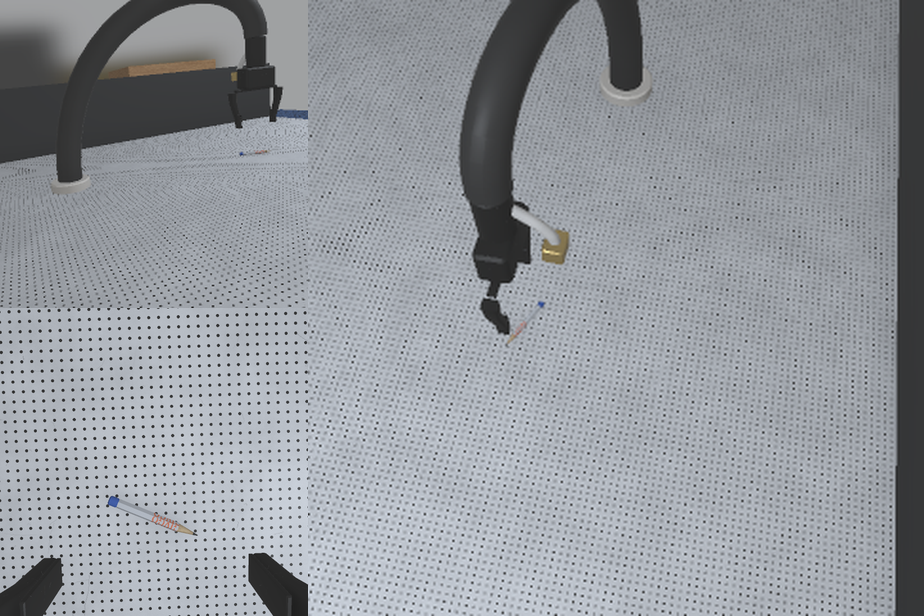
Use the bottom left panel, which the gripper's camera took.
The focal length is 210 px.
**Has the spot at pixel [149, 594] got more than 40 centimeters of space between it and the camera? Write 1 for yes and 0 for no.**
0

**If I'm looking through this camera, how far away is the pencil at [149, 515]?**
Estimated at 18.9 centimeters.

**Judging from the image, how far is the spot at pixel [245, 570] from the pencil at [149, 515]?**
Estimated: 10.5 centimeters.

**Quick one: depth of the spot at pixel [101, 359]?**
Looks like 19.3 centimeters.

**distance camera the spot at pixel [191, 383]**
About 19.5 centimeters.

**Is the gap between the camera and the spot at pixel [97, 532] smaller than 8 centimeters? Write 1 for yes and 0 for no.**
0

